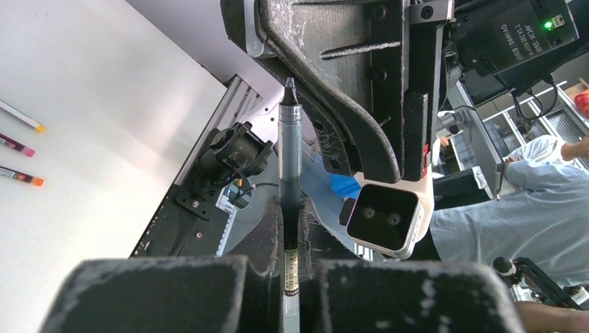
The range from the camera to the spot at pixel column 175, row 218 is 48.7 centimetres.
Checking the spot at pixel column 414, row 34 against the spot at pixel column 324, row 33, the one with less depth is the spot at pixel column 324, row 33.
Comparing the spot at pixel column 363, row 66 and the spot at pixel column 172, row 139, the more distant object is the spot at pixel column 172, row 139.
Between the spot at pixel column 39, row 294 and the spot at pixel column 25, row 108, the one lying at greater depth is the spot at pixel column 25, row 108.
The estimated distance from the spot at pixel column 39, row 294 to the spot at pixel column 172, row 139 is 30.0 centimetres.
